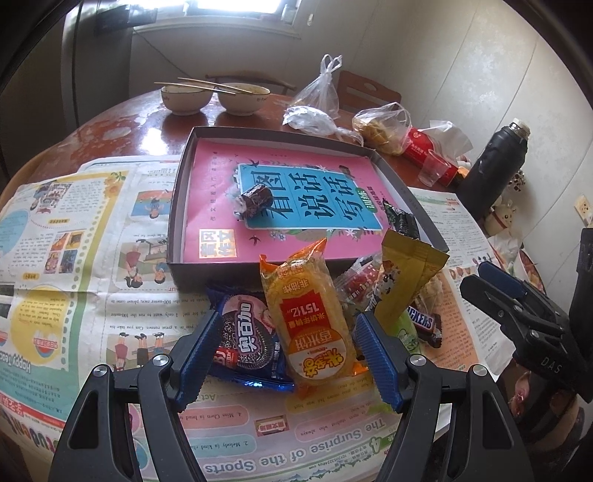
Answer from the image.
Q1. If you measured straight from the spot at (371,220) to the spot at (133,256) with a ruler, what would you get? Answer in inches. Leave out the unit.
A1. 10.5

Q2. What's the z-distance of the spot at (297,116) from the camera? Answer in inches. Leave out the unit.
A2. 14.9

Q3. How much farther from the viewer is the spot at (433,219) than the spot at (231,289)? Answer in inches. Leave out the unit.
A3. 7.5

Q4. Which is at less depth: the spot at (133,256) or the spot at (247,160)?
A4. spot at (133,256)

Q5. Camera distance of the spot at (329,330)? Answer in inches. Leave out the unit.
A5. 5.2

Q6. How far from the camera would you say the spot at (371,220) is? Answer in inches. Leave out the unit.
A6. 10.8

